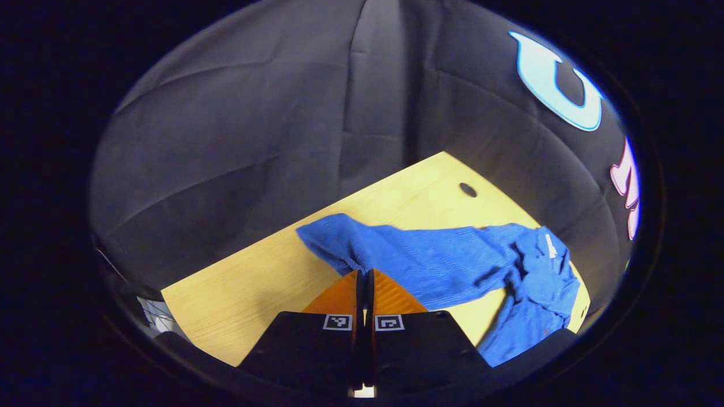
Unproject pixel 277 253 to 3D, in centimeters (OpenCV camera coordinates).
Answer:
(-11.6, 7.7, 22.6)

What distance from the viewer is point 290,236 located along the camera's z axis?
247mm

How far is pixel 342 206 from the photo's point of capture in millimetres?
298

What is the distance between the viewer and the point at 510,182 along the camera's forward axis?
41.0 centimetres

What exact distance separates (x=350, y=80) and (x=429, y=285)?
649mm

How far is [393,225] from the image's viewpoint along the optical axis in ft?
0.909

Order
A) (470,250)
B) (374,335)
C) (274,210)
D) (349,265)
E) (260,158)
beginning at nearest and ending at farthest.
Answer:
(374,335) < (349,265) < (470,250) < (260,158) < (274,210)

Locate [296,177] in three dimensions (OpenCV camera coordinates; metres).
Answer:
(-0.232, -0.108, 0.619)

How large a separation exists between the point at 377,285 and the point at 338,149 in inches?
24.68

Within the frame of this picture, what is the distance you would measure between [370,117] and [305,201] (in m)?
0.445

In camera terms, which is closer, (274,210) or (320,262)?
(320,262)

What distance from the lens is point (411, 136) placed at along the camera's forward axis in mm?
624

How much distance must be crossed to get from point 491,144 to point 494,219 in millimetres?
253

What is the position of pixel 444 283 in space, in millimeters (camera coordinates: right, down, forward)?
(115, 125, 215)

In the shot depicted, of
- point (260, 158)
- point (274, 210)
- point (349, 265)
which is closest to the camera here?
point (349, 265)

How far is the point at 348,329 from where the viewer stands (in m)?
0.063

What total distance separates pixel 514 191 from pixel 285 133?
2.354ft

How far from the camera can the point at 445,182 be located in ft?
1.296

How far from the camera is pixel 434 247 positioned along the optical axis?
258 mm

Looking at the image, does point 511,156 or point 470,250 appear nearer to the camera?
point 470,250

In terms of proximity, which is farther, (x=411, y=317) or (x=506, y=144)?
(x=506, y=144)

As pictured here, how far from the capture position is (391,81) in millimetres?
472

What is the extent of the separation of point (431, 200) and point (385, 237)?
143 millimetres
